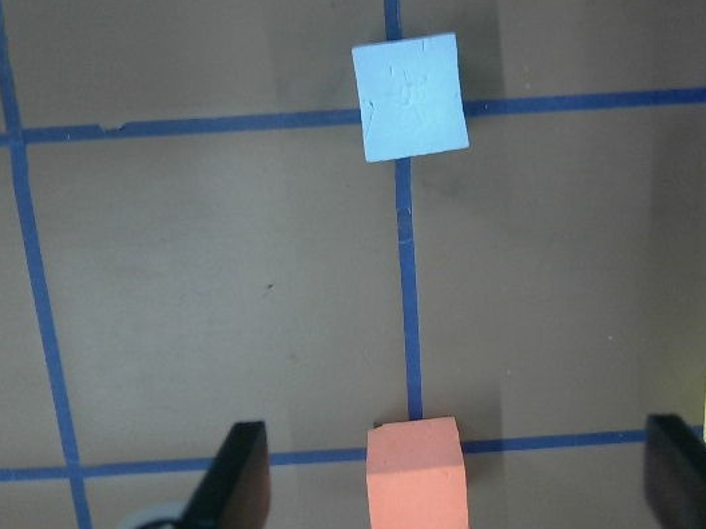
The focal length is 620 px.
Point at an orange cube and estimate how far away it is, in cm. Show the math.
Position in the image: (413, 468)
Edge pixels: (366, 478), (464, 472)
Size in the image = √((464 − 366)² + (478 − 472)²) = 98 px
Physical size ≈ 6.1 cm
Distance = focal length × physical size / size in the image = 620 × 6.1 / 98 = 38.6 cm
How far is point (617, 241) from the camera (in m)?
0.42
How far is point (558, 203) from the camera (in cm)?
41.2
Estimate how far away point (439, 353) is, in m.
0.43
